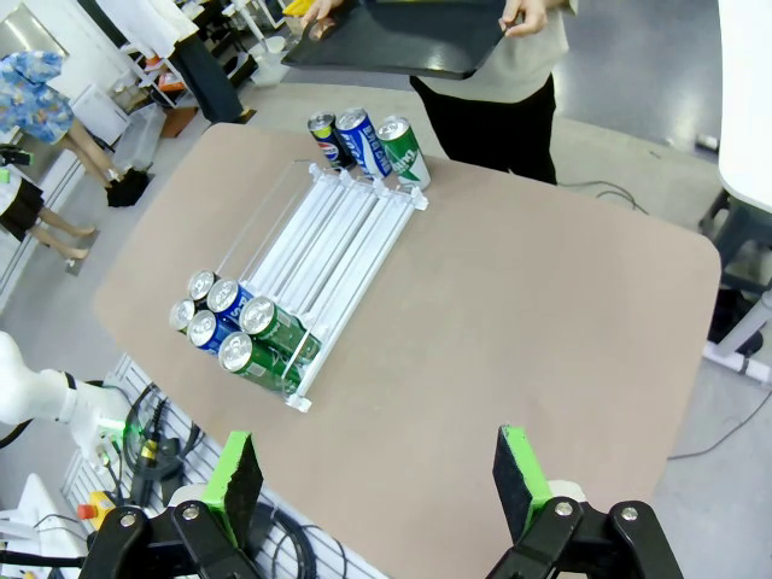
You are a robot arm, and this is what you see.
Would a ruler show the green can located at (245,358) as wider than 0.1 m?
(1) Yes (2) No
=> 2
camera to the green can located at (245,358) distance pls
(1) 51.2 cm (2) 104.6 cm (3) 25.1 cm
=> 1
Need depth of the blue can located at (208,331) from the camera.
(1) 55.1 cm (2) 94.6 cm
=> 1
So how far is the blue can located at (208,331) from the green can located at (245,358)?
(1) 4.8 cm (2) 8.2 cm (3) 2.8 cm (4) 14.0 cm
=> 2
